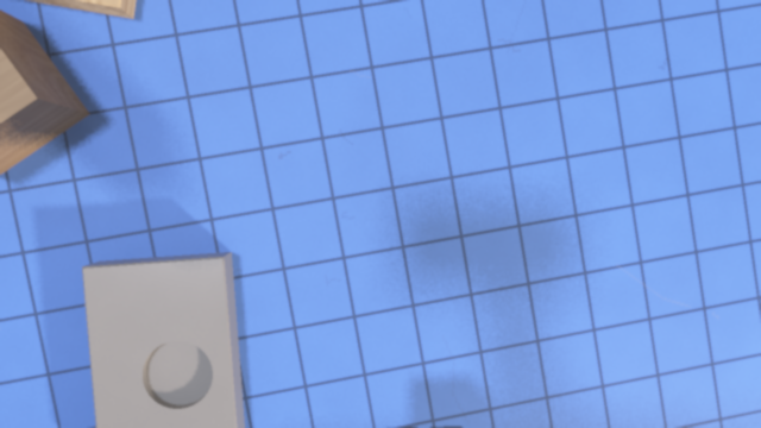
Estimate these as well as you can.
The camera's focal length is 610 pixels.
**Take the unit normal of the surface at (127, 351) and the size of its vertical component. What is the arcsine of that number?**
90 deg

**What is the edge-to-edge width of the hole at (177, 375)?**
0.8 inches

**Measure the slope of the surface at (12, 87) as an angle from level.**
0 deg

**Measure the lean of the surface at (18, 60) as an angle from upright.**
0 deg

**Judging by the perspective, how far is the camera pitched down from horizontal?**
85 deg

